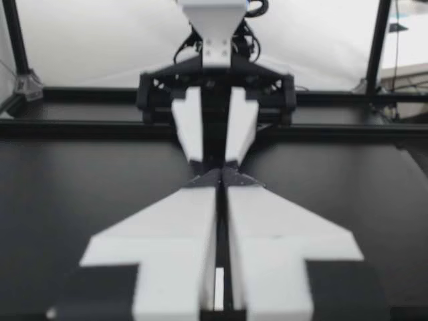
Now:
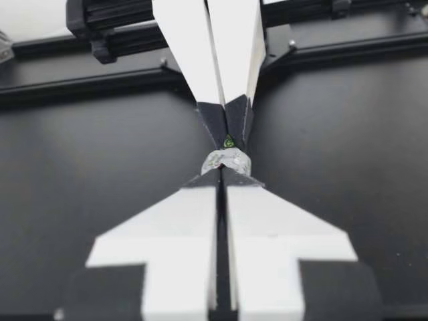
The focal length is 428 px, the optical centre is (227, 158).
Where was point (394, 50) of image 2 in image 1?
[355, 136]
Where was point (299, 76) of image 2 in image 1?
[278, 146]
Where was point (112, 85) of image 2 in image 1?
[126, 131]
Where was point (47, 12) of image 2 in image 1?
[76, 66]
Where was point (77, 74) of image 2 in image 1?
[97, 119]
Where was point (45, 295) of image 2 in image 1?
[60, 276]
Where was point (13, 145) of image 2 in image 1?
[38, 165]
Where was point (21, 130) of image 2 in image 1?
[46, 154]
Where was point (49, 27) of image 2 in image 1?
[75, 78]
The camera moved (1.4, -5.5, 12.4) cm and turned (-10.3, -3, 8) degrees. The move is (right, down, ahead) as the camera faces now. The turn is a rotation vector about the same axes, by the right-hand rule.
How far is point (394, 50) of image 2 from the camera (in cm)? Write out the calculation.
Same point in image 1: (355, 136)
Lens distortion: small
Corrected for the turn = (355, 136) rotated by (10.3, 3, -8) degrees = (374, 36)
Shift in x = 374 − 394 = -20 px
Pixels from centre = 374 − 227 = 147 px
Depth = (focal length × move right − pixels from centre × move ahead) / shift = (428 × 1.4 − 147 × 12.4) / (-20) = (599.2 − 1822.8) / (-20) = -1223.6 / (-20) = 61.2 cm
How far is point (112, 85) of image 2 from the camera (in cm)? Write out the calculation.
Same point in image 1: (126, 131)
Lens distortion: small
Corrected for the turn = (126, 131) rotated by (10.3, 3, -8) degrees = (139, 66)
Shift in x = 139 − 112 = 27 px
Pixels from centre = 139 − 227 = -88 px
Depth = (focal length × move right − pixels from centre × move ahead) / shift = (428 × 1.4 − (-88) × 12.4) / 27 = (599.2 − (-1091.2)) / 27 = 1690.4 / 27 = 62.6 cm
